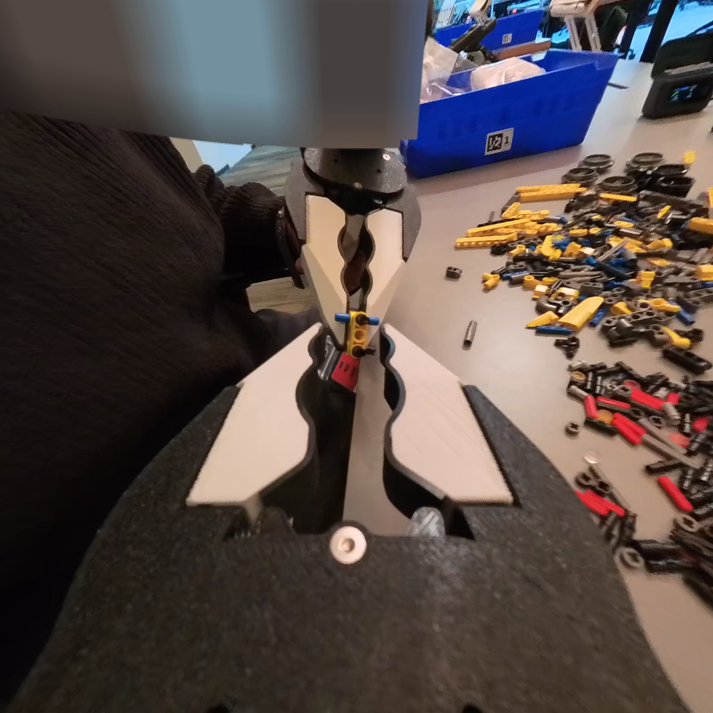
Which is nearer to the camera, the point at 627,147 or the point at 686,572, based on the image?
the point at 686,572

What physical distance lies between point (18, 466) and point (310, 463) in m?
0.155

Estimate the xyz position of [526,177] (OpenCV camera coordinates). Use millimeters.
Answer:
(245, -258, 431)

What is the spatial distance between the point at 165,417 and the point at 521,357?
25.3 cm

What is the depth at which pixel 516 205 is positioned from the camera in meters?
0.367

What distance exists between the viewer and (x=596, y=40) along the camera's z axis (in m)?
0.965

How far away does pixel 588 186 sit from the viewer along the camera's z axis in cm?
37.6

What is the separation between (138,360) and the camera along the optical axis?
0.182 metres

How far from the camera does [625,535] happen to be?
0.141 m

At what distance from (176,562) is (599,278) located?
1.097 feet

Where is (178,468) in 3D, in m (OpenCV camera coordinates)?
(-0.041, 0.026, 0.069)

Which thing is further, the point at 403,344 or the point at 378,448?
the point at 378,448

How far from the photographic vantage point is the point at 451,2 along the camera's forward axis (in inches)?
56.72

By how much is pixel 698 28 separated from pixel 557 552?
648.0cm

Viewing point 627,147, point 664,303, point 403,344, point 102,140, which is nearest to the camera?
point 403,344

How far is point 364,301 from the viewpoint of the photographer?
0.168 metres

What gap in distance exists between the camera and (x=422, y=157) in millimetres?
485

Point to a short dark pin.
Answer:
(469, 334)
